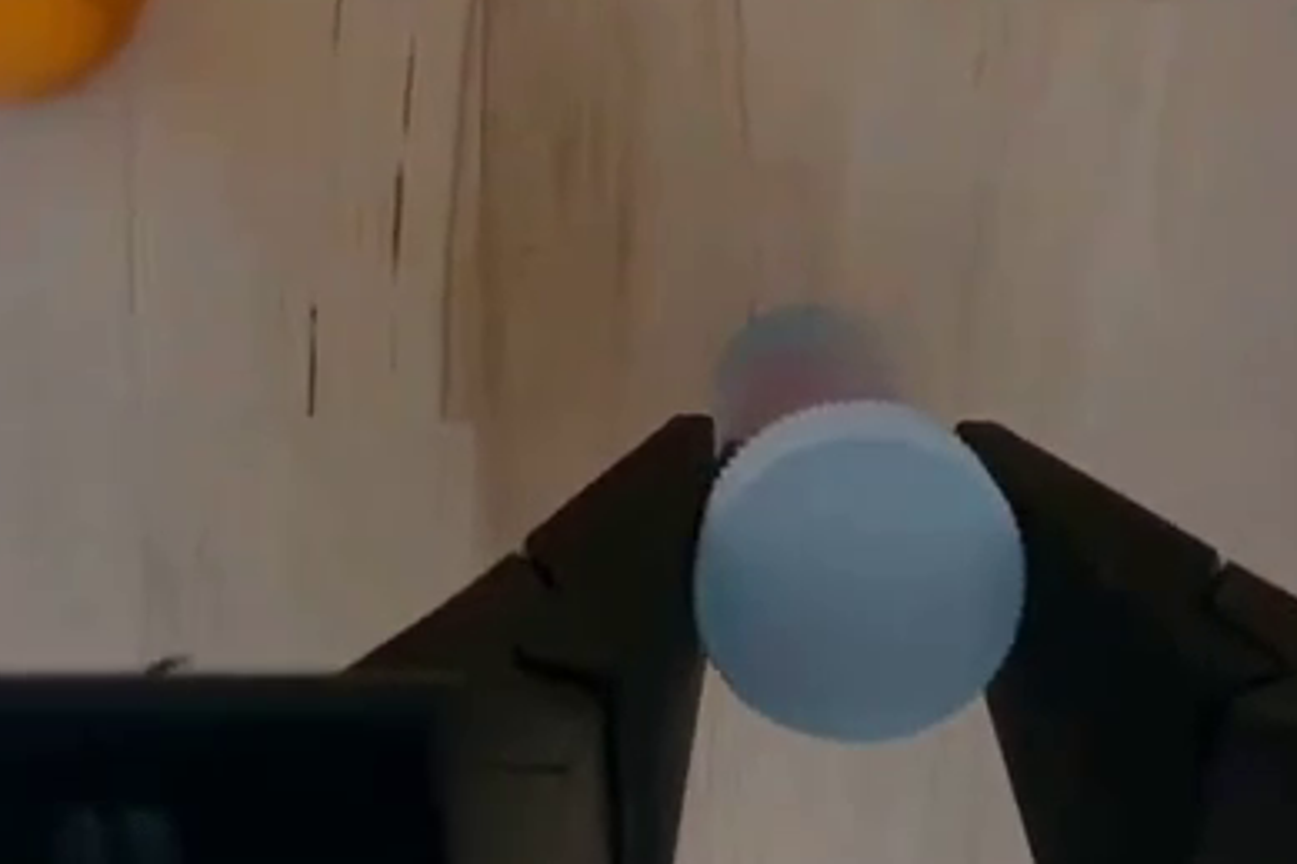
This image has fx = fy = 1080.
estimated width of the pale cap:
25 mm
depth to the pale cap:
81 mm
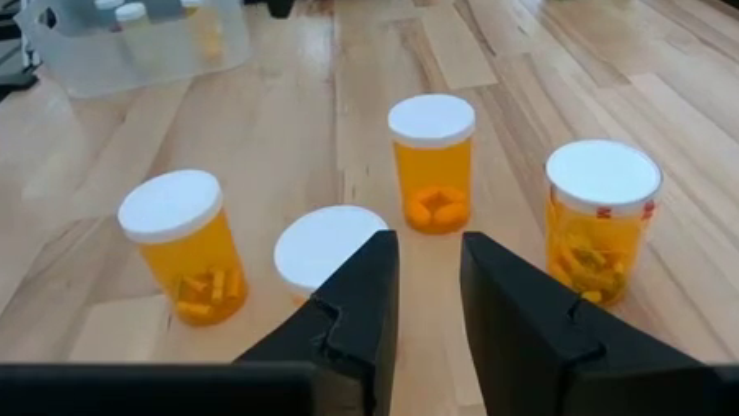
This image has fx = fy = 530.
estimated width of one of the orange medicine bottles:
39 mm
depth to the orange medicine bottles:
271 mm
